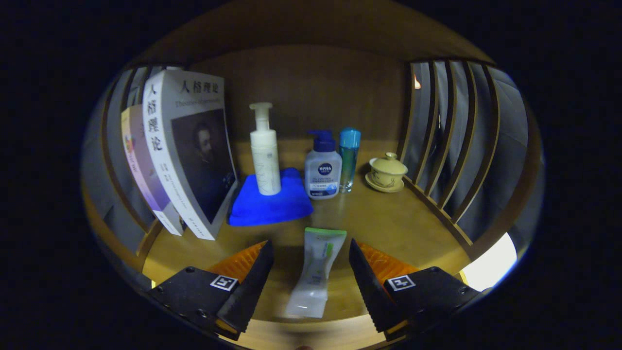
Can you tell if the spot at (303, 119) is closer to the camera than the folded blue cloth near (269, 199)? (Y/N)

N.

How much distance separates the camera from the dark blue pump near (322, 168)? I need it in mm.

~249 millimeters.

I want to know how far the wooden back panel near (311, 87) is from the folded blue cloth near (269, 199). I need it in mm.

~261 millimeters.

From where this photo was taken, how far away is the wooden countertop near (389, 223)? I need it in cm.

~23.5 centimeters.

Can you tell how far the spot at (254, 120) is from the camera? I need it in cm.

~29.5 centimeters.

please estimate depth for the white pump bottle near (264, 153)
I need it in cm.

~24.3 centimeters.

